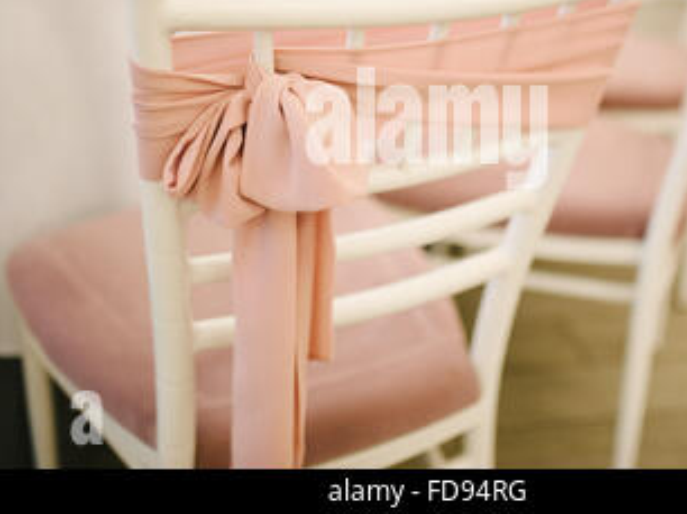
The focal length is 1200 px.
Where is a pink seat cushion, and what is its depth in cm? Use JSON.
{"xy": [342, 389], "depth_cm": 118.0}
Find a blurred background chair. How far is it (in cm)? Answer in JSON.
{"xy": [638, 198], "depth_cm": 152.7}
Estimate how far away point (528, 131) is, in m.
1.080
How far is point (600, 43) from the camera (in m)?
1.061
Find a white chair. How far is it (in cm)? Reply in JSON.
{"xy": [355, 308], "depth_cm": 110.1}
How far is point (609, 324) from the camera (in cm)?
206.2
